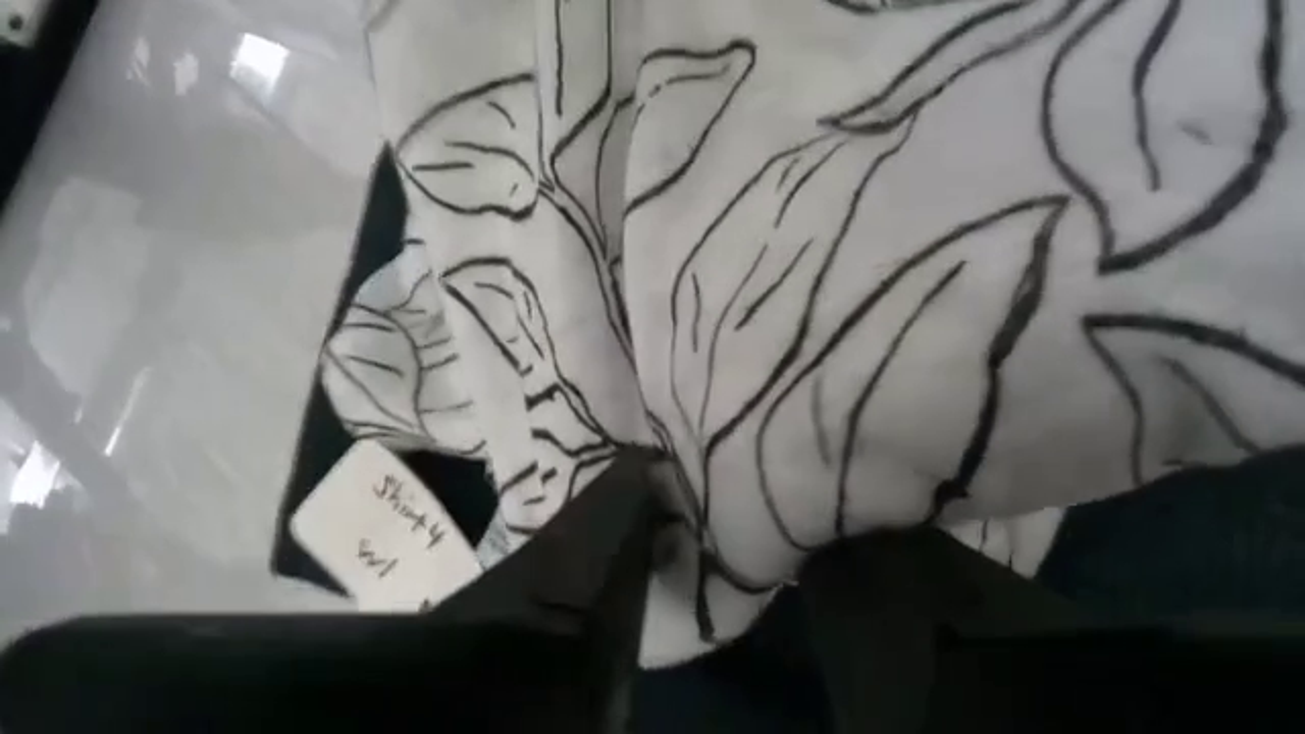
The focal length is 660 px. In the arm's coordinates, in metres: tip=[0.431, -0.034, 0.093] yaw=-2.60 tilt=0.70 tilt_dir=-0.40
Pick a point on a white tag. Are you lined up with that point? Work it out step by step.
White tag: pixel (388, 533)
Spot straight below the gripper: (718, 482)
Gap right in the image: about -0.105 m
Gap up in the image: about -0.012 m
Image right, in the arm's axes = (cos(yaw), sin(yaw)) = (cos(-2.60), sin(-2.60)) = (-0.857, -0.516)
Image up, in the arm's axes = (-sin(yaw), cos(yaw)) = (0.516, -0.857)
Move = gap right * image right + gap up * image up = -0.105 * (-0.857, -0.516) + (-0.012) * (0.516, -0.857) = (0.084, 0.064) m
New position = tip + move = (0.431, -0.034) + (0.084, 0.064) = (0.515, 0.030) m
Length of the move = sqrt(0.084^2 + 0.064^2) = 0.106 m
Lined up (within 0.02 m)? 0.106 >= 0.02, so no
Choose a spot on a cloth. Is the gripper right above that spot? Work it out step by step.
Cloth: pixel (745, 518)
Spot straight below the gripper: (718, 482)
Gap right in the image: about 0.011 m
Gap up in the image: about -0.005 m
Image right, in the arm's axes = (cos(yaw), sin(yaw)) = (cos(-2.60), sin(-2.60)) = (-0.857, -0.516)
Image up, in the arm's axes = (-sin(yaw), cos(yaw)) = (0.516, -0.857)
Move = gap right * image right + gap up * image up = 0.011 * (-0.857, -0.516) + (-0.005) * (0.516, -0.857) = (-0.012, -0.001) m
New position = tip + move = (0.431, -0.034) + (-0.012, -0.001) = (0.419, -0.035) m
Length of the move = sqrt((-0.012)^2 + (-0.001)^2) = 0.012 m
Lined up (within 0.02 m)? 0.012 < 0.02, so yes
